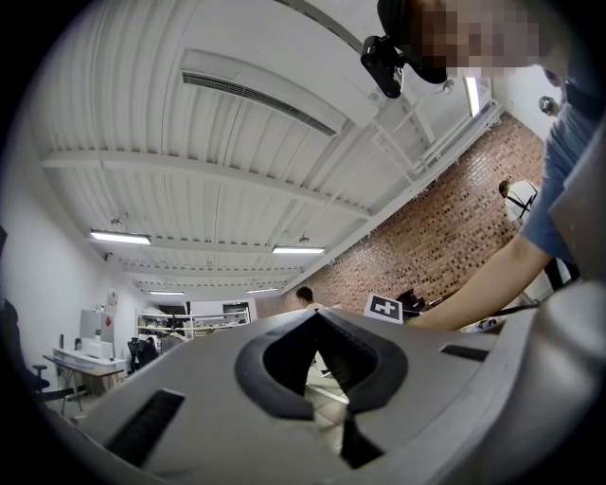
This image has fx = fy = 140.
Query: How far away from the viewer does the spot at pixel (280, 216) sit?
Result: Approx. 8.1 ft
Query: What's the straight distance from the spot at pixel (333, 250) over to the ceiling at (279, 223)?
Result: Approx. 5.4 ft
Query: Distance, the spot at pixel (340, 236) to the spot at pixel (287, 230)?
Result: Approx. 4.6 ft
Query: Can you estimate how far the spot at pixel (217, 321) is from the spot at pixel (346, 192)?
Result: Approx. 16.1 ft
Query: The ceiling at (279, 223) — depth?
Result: Approx. 8.6 ft
